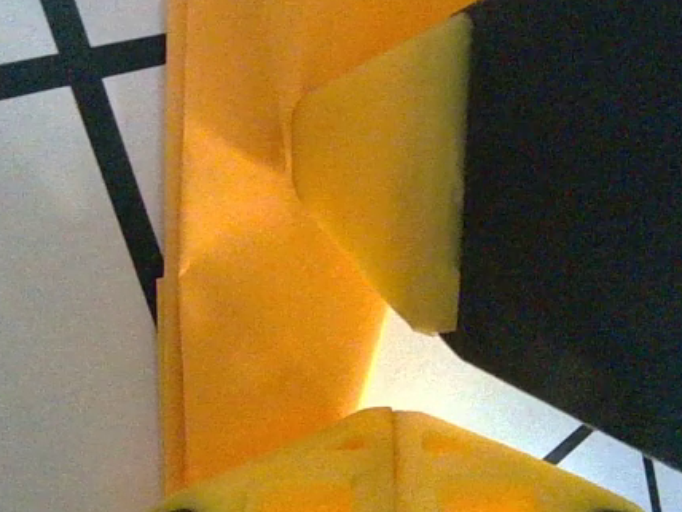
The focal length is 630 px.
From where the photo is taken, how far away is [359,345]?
0.11m

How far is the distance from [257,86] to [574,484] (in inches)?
2.63

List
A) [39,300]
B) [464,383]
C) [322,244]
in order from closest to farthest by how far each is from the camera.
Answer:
[39,300] → [322,244] → [464,383]

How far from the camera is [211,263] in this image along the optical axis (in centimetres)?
9.1

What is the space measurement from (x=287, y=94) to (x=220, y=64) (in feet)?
0.04

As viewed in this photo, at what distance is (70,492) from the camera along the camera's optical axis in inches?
3.34

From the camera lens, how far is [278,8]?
0.09 metres

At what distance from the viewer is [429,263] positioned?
6.7cm

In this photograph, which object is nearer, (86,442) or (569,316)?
(569,316)

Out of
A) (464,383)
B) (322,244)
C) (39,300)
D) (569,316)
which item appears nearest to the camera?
(569,316)

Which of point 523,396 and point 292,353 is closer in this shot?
point 292,353

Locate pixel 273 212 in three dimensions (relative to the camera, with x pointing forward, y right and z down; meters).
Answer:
(0.096, -0.010, -0.007)

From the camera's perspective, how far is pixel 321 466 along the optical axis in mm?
76

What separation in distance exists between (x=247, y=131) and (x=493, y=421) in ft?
0.25

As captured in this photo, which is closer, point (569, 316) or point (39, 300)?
point (569, 316)

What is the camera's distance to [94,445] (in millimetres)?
86

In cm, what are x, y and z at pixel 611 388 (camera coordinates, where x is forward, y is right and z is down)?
(6.0, 2.6, 1.3)

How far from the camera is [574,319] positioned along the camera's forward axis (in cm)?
6.0

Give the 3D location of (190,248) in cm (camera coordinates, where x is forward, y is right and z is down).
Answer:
(9.0, -2.1, -0.1)

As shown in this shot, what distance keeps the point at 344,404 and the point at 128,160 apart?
52 millimetres

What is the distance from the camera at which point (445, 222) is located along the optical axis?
64 mm

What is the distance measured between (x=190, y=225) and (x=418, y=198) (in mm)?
37
